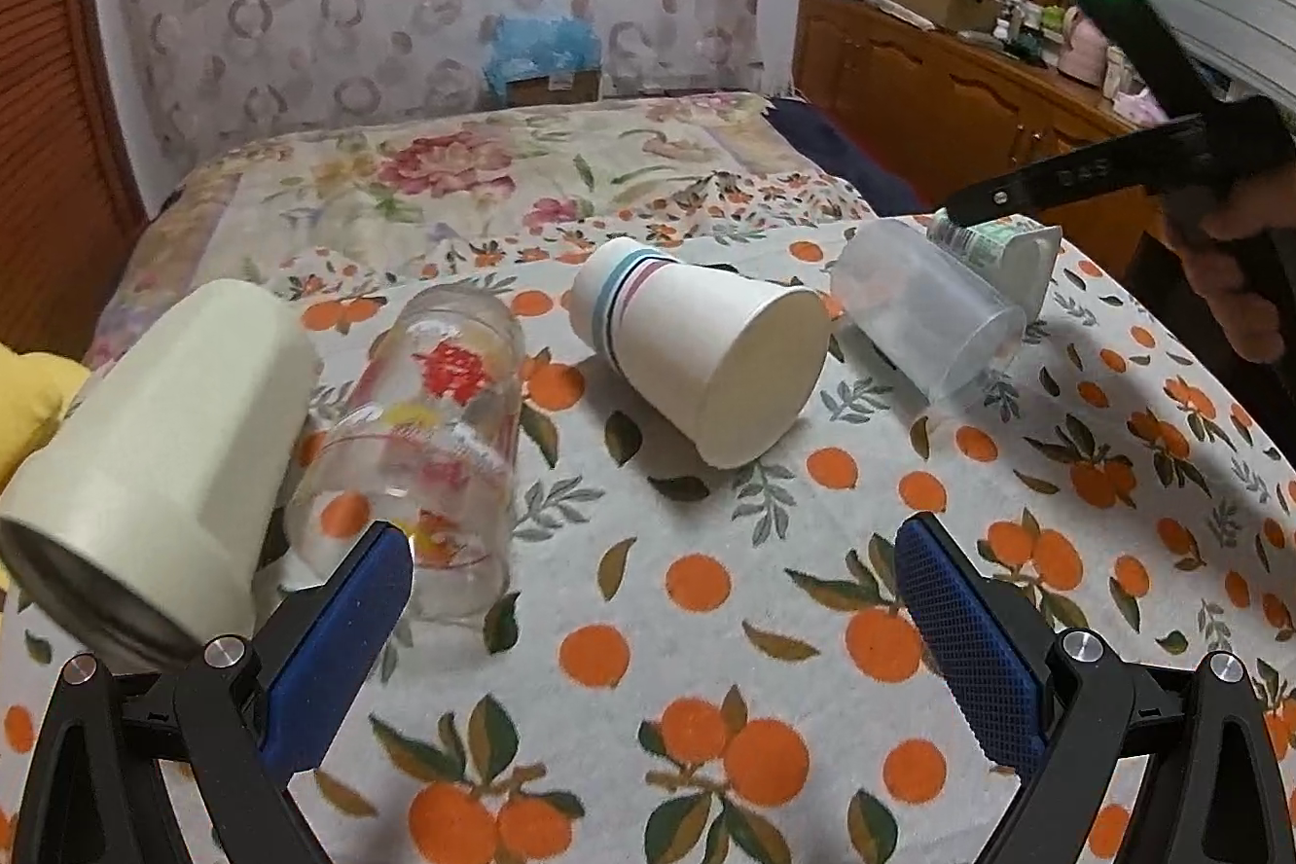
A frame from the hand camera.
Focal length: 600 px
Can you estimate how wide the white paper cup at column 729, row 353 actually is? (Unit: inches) 2.1 inches
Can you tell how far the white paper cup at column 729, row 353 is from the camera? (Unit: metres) 0.180 metres
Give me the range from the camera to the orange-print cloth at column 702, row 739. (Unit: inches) 5.7 inches
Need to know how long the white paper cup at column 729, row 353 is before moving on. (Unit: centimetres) 9.8 centimetres
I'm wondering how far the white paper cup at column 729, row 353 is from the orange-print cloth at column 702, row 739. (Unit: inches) 4.6 inches
